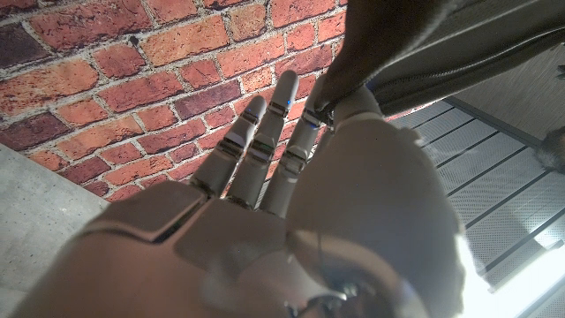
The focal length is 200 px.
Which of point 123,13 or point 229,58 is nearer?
point 123,13

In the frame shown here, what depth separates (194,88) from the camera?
520 mm

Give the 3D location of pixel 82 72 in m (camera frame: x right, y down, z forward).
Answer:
(-0.439, -0.186, 0.423)

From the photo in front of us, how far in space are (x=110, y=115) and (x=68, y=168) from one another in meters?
0.206

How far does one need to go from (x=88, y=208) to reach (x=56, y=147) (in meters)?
0.343

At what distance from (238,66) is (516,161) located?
2.022m

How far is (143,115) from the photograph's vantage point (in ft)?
1.710

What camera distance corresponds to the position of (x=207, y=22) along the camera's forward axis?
440 mm

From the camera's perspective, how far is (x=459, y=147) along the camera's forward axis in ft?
5.039

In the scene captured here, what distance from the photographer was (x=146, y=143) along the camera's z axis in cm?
57.5

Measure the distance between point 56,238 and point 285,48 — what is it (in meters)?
0.850

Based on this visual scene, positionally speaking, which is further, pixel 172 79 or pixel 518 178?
pixel 518 178

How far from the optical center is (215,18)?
0.440 m

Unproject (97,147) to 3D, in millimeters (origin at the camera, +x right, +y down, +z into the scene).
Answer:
(-515, -46, 535)

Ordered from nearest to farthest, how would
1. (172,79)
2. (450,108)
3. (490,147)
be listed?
(172,79) → (490,147) → (450,108)

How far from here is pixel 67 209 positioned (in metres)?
0.654

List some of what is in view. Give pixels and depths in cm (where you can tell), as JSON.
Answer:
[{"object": "brick wall", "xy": [105, 61], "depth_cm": 42.3}, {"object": "backpack", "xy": [398, 40]}]

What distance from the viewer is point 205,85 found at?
1.717ft
